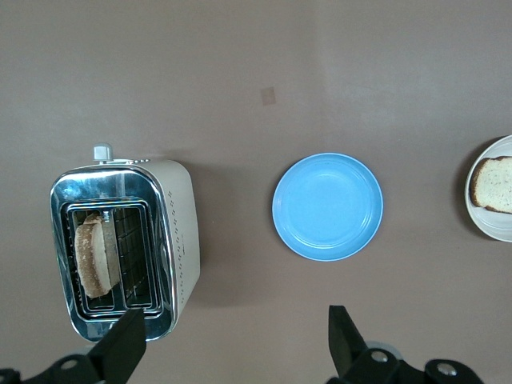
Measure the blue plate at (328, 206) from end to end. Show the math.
True size ≈ 19.9 cm
Endpoints: (273, 207), (382, 207)
Size in the image = 382 - 273 = 109 px
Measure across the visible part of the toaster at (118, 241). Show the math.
True size ≈ 21.1 cm
Endpoints: (56, 249), (198, 233)
Size in the image = sqrt((198 - 56)^2 + (249 - 233)^2) = 143 px
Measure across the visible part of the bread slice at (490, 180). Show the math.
True size ≈ 9.5 cm
Endpoints: (490, 158), (490, 210)
Size in the image = 210 - 158 = 52 px
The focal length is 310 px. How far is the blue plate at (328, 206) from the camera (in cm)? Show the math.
Distance from the camera = focal length * true size / size in the image = 310 * 19.9 / 109 = 56.6 cm
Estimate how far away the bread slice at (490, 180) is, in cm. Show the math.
Distance from the camera = focal length * true size / size in the image = 310 * 9.5 / 52 = 56.6 cm
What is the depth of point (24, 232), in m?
0.590
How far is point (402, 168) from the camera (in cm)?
56.9
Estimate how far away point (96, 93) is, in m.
0.552
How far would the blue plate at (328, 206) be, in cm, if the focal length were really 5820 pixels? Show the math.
Distance from the camera = focal length * true size / size in the image = 5820 * 19.9 / 109 = 1062.6 cm
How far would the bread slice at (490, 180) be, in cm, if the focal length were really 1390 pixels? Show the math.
Distance from the camera = focal length * true size / size in the image = 1390 * 9.5 / 52 = 253.9 cm
